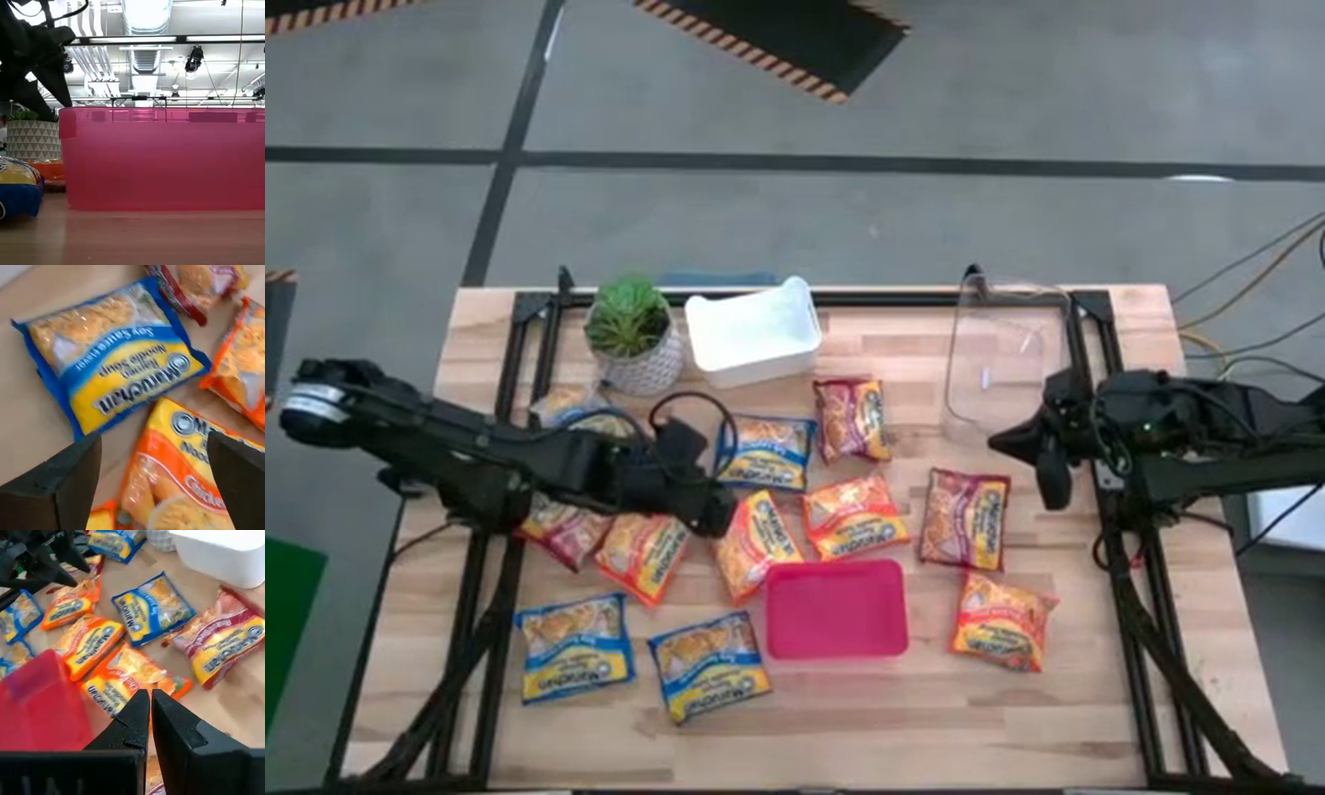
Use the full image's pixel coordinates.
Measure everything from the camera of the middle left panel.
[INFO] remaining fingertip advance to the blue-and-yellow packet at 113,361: 98 millimetres.
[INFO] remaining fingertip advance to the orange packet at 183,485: 53 millimetres.
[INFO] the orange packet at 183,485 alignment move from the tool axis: 28 millimetres to the right, then 69 millimetres down.
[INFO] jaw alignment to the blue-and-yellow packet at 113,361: 27 millimetres to the left, then 18 millimetres up.
